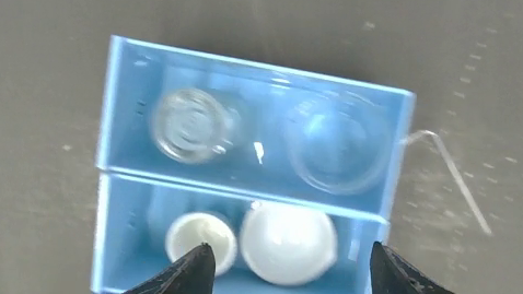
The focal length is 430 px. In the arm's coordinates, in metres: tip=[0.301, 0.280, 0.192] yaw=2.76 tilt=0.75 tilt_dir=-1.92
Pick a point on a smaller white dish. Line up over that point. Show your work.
Smaller white dish: at (195, 228)
Spot straight below the gripper: (300, 209)
Gap right in the picture: about -0.073 m
Gap up in the picture: about -0.020 m
Picture right, in the arm's axes = (cos(yaw), sin(yaw)) = (cos(2.76), sin(2.76)) = (-0.928, 0.372)
Picture up, in the arm's axes = (-sin(yaw), cos(yaw)) = (-0.372, -0.928)
Move = gap right * picture right + gap up * picture up = -0.073 * (-0.928, 0.372) + (-0.020) * (-0.372, -0.928) = (0.075, -0.009) m
Target = tip + move = (0.301, 0.280) + (0.075, -0.009) = (0.376, 0.271) m
Length of the move = sqrt(0.075^2 + (-0.009)^2) = 0.076 m
Already lined up (within 0.02 m)? 0.076 >= 0.02, so no
